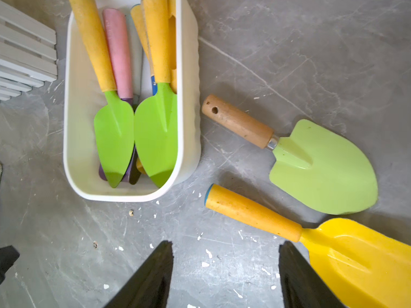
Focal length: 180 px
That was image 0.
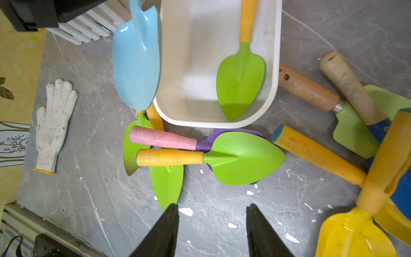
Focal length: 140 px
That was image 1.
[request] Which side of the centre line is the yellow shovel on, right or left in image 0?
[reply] right
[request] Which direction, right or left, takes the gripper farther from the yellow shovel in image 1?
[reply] left
